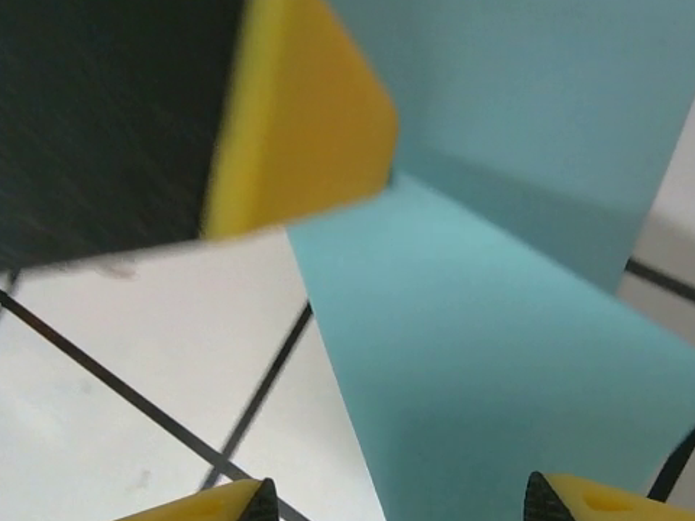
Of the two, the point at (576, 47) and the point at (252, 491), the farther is the point at (576, 47).
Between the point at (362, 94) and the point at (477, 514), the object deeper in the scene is the point at (477, 514).
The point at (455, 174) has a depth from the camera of 158 mm.
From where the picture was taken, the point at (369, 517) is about 143 mm away.
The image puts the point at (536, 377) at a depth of 136 mm.
